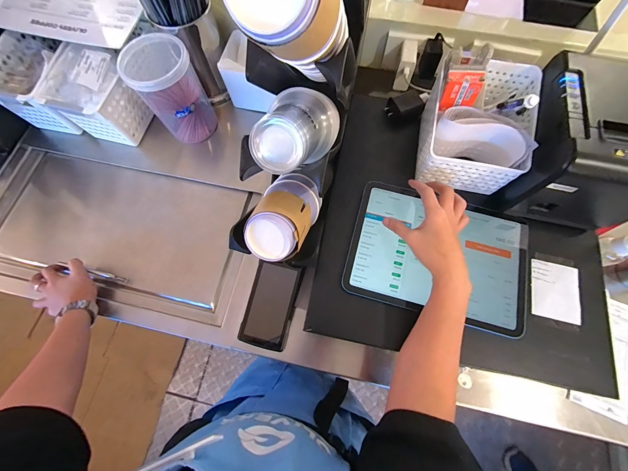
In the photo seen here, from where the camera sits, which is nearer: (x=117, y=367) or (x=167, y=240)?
(x=167, y=240)

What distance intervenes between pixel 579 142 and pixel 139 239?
71.3cm

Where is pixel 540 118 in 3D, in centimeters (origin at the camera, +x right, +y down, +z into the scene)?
(29.7, -15.3, 35.8)

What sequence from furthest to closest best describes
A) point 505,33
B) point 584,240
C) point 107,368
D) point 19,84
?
point 107,368
point 19,84
point 505,33
point 584,240

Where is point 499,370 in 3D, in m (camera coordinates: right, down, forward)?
(0.246, 0.179, 0.360)

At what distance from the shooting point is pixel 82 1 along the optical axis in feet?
1.745

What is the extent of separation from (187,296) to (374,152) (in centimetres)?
43.2

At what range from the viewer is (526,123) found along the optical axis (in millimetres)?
376

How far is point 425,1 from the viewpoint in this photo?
0.498 meters

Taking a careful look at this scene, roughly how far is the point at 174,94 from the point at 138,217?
0.858ft

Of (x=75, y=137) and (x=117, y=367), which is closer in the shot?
(x=75, y=137)

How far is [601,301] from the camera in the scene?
37.6cm

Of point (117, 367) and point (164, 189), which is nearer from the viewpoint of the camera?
point (164, 189)

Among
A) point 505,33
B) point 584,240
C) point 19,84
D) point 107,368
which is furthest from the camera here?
point 107,368

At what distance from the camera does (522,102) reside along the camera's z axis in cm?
33.4

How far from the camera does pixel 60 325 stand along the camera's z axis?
41.5 centimetres

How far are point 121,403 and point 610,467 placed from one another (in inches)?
82.00

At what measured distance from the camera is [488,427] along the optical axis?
118.6 centimetres

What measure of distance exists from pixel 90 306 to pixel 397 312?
0.508 metres

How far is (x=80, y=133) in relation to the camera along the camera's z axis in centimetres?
62.2

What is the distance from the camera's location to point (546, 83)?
1.170 ft

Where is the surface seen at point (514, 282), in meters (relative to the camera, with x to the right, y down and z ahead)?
(0.279, 0.066, 0.379)

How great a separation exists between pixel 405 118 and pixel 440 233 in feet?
0.796
